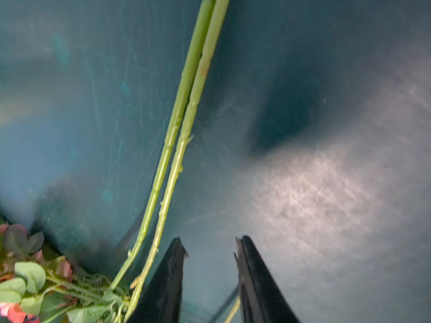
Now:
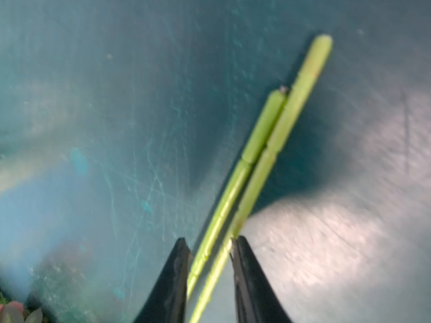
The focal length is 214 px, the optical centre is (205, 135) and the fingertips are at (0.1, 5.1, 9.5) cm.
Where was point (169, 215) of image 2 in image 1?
[145, 92]
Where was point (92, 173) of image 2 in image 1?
[73, 60]
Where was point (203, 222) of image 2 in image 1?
[175, 92]
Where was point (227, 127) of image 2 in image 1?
out of view
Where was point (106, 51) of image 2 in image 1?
out of view
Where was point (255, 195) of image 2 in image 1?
[216, 33]
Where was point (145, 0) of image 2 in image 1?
out of view
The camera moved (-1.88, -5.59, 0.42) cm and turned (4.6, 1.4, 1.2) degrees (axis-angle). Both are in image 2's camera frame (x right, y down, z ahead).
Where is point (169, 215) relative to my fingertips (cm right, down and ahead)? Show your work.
Match in image 1: (145, 92)
Lens distortion: small
Corrected for the turn = (145, 92) rotated by (-4.6, -1.4, -1.2) degrees = (139, 111)
Disparity in y = 111 − 215 = -104 px
Pixels from centre = 111 − 135 = -24 px
Depth = (focal length × move down − pixels from centre × move ahead) ÷ disparity = (214 × (-5.59) − (-24) × 0.42) ÷ (-104) = (-1196.26 − (-10.08)) ÷ (-104) = -1186.18 ÷ (-104) = 11.4 cm
Right of the camera ≈ -1.9 cm
Down from the camera ≈ 4.0 cm
Offset = (right, down, depth) − fingertips = (-1.9, 4.0, 11.4) − (0.1, 5.1, 9.5) = (-2.0, -1.1, 1.9) cm
If I closed now, would that point be between the fingertips? no
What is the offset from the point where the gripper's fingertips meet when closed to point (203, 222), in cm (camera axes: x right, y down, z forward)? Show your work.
Match in image 1: (175, 92)
Lens distortion: small
Corrected for the turn = (175, 92) rotated by (-4.6, -1.4, -1.2) degrees = (169, 110)
Disparity in y = 110 − 222 = -112 px
Pixels from centre = 110 − 135 = -25 px
Depth = (focal length × move down − pixels from centre × move ahead) ÷ disparity = (214 × (-5.59) − (-25) × 0.42) ÷ (-112) = (-1196.26 − (-10.5)) ÷ (-112) = -1185.76 ÷ (-112) = 10.6 cm
Right of the camera ≈ -0.1 cm
Down from the camera ≈ 4.1 cm
Offset = (right, down, depth) − fingertips = (-0.1, 4.1, 10.6) − (0.1, 5.1, 9.5) = (-0.2, -1.0, 1.1) cm
If I closed now, would that point be between the fingertips? maybe
